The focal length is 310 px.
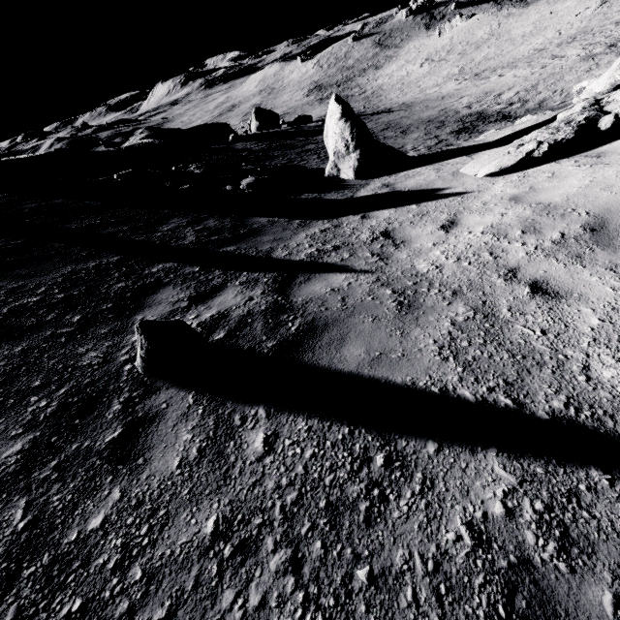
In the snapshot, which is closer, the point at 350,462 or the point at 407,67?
the point at 350,462

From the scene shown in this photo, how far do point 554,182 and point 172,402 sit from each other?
6596mm

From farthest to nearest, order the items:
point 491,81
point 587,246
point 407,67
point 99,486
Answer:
point 407,67, point 491,81, point 587,246, point 99,486

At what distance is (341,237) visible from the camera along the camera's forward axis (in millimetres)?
5992

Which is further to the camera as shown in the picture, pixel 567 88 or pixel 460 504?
pixel 567 88

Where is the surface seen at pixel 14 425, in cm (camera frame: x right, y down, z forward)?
(-248, 97, 259)

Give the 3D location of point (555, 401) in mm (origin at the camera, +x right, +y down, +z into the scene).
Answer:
(1807, 674, 2281)

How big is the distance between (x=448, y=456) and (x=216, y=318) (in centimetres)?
285

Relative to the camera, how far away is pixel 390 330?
3.23 m

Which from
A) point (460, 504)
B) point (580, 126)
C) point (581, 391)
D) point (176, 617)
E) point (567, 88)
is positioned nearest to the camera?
point (176, 617)

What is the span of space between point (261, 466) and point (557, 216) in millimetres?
4910

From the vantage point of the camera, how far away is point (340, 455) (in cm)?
212

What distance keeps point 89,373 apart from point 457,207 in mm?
6275

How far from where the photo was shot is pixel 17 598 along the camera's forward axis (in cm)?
163

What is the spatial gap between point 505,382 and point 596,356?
80cm

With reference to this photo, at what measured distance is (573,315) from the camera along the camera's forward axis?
2.93 metres

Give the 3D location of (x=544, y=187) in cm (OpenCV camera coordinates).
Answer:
(395, -206, 521)

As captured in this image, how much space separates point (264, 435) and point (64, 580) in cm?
129

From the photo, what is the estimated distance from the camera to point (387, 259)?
4.79 meters

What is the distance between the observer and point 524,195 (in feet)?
17.2

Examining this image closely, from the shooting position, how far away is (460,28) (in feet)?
220

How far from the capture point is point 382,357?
2896 mm

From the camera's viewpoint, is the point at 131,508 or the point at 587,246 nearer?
the point at 131,508
